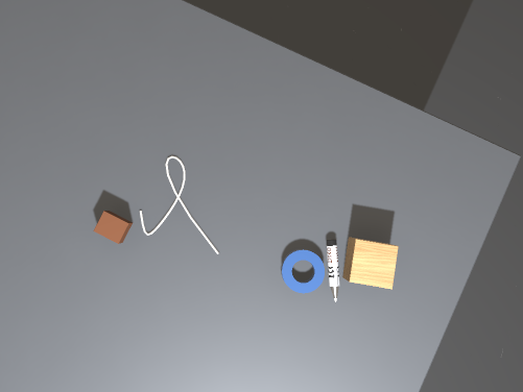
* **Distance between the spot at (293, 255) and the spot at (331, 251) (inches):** 2.1
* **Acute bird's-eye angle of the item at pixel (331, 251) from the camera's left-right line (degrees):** 87
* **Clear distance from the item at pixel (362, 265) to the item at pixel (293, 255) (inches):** 1.1
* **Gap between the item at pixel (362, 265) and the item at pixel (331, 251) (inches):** 0.2
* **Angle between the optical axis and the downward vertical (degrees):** 2
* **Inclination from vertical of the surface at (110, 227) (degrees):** 90
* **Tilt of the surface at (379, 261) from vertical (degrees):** 90
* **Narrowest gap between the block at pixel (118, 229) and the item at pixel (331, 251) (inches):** 10.9
